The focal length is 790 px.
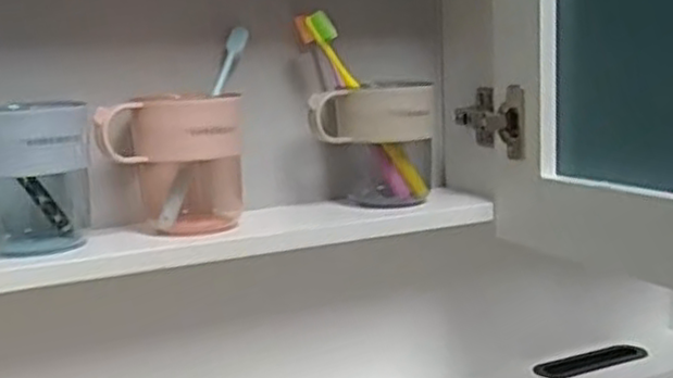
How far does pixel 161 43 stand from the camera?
2.203ft

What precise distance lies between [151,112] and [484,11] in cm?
28.9

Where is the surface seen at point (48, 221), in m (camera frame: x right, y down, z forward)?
(-0.212, 0.024, 0.572)

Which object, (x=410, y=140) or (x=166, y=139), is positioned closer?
(x=166, y=139)

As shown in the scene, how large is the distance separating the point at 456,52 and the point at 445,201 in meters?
0.141

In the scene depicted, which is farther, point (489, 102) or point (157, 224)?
point (489, 102)

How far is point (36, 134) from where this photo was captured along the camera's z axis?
1.737ft

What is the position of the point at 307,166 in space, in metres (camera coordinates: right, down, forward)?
(-0.026, -0.020, 0.692)

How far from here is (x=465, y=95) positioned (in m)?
0.720

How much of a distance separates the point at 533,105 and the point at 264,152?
0.759 ft

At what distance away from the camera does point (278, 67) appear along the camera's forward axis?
0.675 metres

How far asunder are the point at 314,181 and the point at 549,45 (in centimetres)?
23.0

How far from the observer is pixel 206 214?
61.2 centimetres

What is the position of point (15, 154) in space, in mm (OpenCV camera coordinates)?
(-218, -23, 528)

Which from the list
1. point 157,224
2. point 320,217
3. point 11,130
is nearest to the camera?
point 11,130

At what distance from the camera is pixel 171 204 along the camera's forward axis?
593 mm

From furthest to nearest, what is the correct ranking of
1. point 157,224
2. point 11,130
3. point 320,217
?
point 320,217, point 157,224, point 11,130

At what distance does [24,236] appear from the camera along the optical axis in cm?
56.2

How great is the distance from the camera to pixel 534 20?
0.602 metres

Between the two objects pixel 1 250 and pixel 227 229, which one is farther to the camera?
pixel 227 229

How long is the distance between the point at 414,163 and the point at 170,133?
8.57 inches

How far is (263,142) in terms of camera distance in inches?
27.10

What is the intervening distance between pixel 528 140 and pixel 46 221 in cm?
37.3
